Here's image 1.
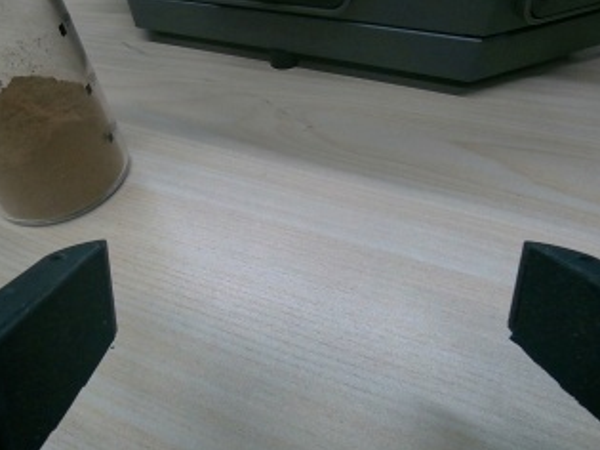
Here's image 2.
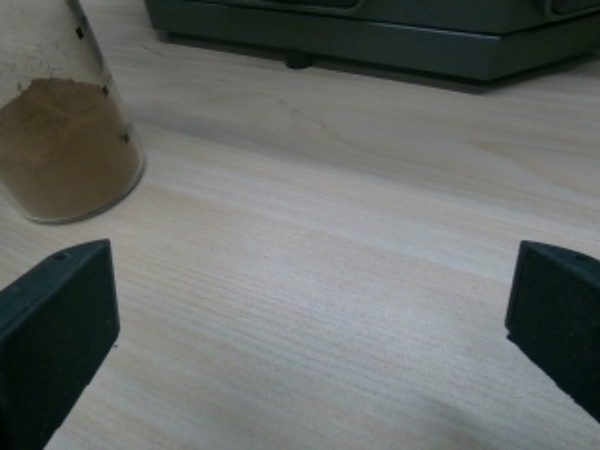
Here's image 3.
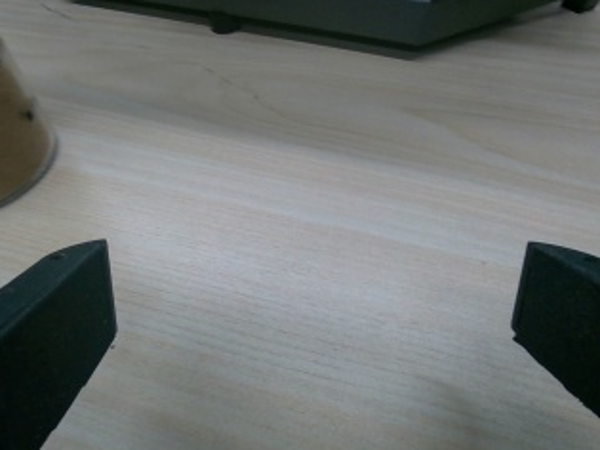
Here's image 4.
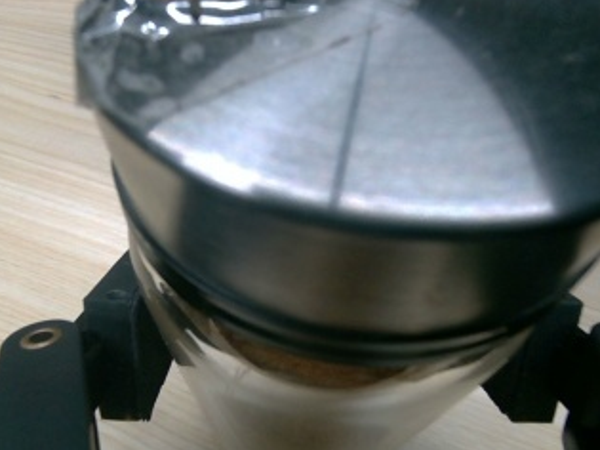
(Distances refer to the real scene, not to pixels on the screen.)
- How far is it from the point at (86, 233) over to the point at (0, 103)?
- Roughly 105 mm.
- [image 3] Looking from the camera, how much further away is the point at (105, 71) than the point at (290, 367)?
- by 119 mm
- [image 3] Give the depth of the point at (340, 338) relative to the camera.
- 159 mm from the camera.
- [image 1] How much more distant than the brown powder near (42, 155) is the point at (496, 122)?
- Around 77 mm, I think.
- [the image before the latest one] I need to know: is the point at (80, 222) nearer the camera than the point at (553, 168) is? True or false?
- true
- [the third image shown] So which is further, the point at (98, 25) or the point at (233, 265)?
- Looks like the point at (98, 25).
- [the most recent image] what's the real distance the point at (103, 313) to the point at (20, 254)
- My estimate is 105 mm.
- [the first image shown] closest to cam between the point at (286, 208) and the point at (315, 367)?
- The point at (315, 367) is closer.
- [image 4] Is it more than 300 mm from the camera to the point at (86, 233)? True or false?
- false
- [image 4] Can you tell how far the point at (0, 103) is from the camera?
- 197 mm.
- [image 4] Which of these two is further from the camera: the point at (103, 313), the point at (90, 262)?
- The point at (90, 262) is further away.
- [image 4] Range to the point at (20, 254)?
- The point at (20, 254) sits about 146 mm away.
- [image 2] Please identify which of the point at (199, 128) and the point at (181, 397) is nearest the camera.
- The nearer one is the point at (181, 397).
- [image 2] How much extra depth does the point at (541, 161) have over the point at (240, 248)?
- The point at (541, 161) is farther by 33 mm.
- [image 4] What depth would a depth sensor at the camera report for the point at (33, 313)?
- Close to 133 mm.
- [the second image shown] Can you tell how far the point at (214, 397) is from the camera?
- The point at (214, 397) sits about 149 mm away.
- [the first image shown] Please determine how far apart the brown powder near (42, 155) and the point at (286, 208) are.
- Close to 119 mm.
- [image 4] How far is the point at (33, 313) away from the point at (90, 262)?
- Around 24 mm.
